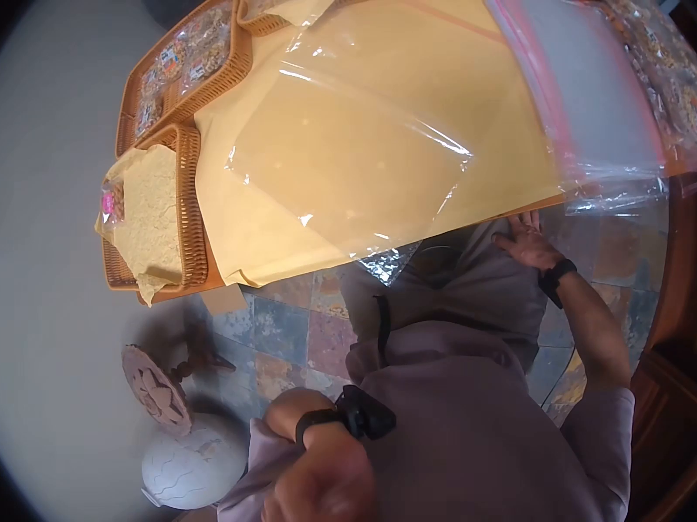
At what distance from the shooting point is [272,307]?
118.7cm

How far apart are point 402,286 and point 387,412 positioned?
0.305 meters

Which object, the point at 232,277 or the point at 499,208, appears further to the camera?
the point at 232,277

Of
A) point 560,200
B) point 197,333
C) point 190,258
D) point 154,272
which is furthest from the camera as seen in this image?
point 197,333

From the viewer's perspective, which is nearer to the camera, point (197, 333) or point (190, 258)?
point (190, 258)

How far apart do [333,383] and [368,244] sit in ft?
3.485

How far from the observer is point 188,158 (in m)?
0.318

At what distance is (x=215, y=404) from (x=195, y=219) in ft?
5.232

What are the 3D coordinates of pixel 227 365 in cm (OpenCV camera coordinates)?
(-68.5, 58.9, 131.9)

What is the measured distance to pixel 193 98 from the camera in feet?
0.939

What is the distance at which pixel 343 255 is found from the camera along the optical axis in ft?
0.946

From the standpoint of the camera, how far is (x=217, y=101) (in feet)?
0.994

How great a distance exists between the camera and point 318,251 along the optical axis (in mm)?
294

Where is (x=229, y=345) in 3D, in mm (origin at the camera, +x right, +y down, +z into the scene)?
(-651, 463, 1312)

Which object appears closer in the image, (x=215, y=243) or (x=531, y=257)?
(x=215, y=243)

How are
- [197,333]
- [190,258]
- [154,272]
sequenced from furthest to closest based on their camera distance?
[197,333]
[154,272]
[190,258]

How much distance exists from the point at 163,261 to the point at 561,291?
0.648 m

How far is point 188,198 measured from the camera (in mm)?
314

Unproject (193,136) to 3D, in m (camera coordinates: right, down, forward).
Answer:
(-0.230, -0.181, 0.316)

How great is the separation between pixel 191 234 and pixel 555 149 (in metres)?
0.448

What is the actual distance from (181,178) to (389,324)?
0.406m

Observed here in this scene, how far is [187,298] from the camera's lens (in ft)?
4.354

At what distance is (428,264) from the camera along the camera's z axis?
98.1 centimetres
